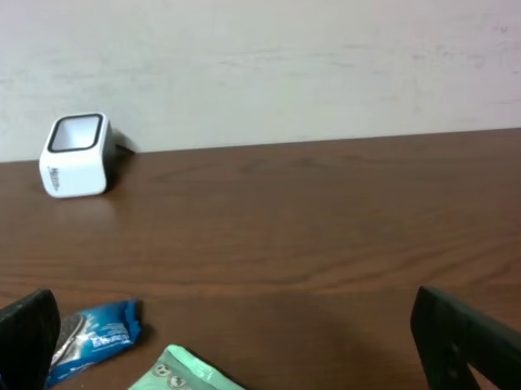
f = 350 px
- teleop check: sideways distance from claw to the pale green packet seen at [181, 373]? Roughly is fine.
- Left 0.03 meters.
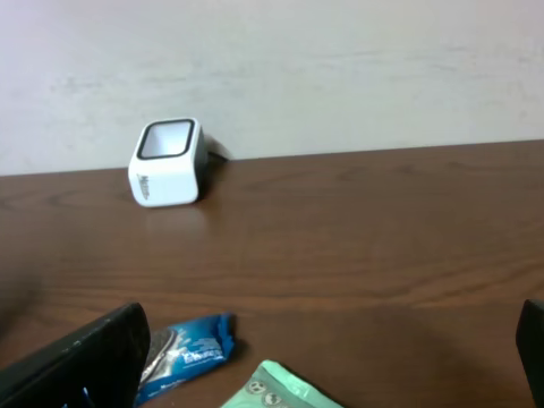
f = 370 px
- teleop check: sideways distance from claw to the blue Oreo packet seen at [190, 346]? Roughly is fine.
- Left 0.10 meters.
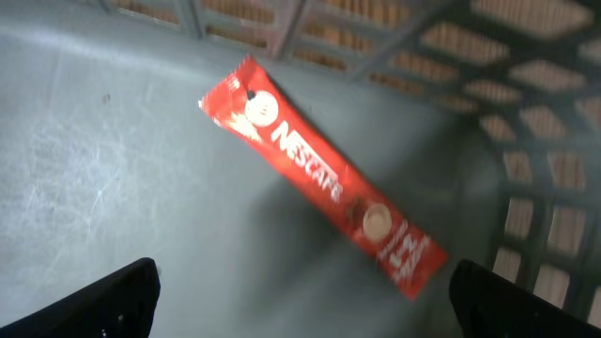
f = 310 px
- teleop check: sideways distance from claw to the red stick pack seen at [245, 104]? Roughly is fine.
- Left 0.03 meters.
